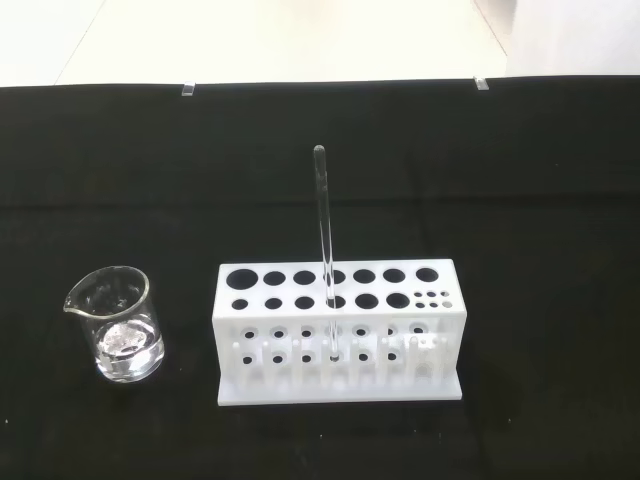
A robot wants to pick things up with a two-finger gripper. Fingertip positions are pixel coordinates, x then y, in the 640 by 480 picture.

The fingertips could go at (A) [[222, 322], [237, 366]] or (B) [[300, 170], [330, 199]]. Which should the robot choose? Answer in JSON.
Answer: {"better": "B", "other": "finger_hits_object"}

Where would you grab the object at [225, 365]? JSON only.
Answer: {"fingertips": [[305, 191], [340, 181]]}

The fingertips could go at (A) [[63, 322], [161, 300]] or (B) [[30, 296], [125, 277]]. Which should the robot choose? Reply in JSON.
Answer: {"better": "A", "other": "slips"}

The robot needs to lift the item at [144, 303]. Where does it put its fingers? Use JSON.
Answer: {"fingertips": [[62, 330], [161, 297]]}

